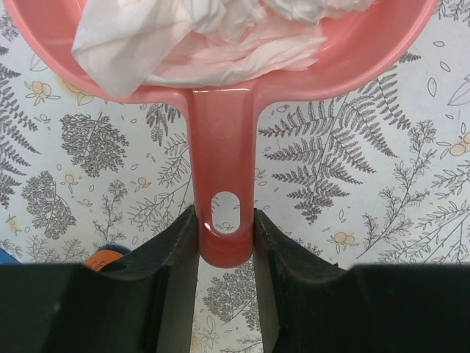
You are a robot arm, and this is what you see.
Edge to edge, the handle at column 221, row 118 spans 25 mm.
Relative to the camera, the pink dustpan at column 368, row 40 sits at a depth of 103 mm.
The distance from the camera to the handle at column 221, row 118 is 108 mm.
